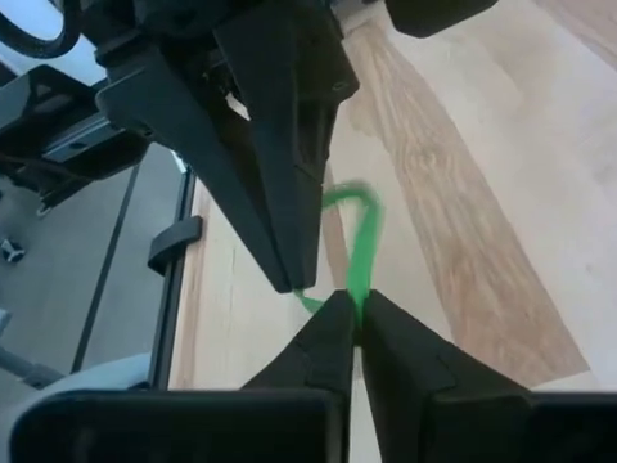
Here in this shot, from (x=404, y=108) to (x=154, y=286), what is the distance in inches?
66.31

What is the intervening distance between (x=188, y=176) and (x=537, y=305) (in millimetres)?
342

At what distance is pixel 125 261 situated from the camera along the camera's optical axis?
2059mm

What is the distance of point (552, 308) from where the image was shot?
179 millimetres

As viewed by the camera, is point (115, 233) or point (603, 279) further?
point (115, 233)

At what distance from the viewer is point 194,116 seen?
126mm

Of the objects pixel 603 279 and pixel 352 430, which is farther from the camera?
pixel 352 430

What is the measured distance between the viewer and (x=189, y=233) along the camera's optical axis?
13.93 inches

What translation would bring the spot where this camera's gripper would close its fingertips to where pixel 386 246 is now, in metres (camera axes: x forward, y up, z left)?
(0.137, 0.011, -0.033)

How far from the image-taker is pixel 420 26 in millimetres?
152

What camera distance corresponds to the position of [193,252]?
346 mm

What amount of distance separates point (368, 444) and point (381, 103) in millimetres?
241

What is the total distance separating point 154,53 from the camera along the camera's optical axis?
4.93 inches

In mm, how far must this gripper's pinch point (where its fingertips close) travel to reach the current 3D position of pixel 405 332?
30

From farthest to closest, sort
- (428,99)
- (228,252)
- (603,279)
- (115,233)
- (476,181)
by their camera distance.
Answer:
(115,233) → (228,252) → (428,99) → (476,181) → (603,279)

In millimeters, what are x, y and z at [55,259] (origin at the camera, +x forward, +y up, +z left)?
(2500, -164, 1494)

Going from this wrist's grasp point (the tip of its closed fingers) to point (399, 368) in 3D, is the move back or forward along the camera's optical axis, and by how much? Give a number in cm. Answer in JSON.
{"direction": "back", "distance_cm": 3.8}

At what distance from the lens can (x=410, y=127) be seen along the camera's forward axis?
291 mm

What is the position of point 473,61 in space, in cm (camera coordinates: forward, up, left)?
(29.6, 12.2, -11.8)

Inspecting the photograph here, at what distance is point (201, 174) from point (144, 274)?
75.26 inches

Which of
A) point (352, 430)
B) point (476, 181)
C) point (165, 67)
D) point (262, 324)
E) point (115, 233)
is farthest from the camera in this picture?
point (115, 233)

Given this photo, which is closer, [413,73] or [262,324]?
[262,324]

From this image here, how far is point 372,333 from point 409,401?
0.022 metres

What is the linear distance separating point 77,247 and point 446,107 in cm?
258.2

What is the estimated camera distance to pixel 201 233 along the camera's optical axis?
35.4 cm

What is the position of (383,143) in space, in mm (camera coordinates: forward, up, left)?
(298, 62, -54)

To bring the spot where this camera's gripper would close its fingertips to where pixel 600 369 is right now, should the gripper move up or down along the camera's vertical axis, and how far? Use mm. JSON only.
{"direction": "down", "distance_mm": 34}
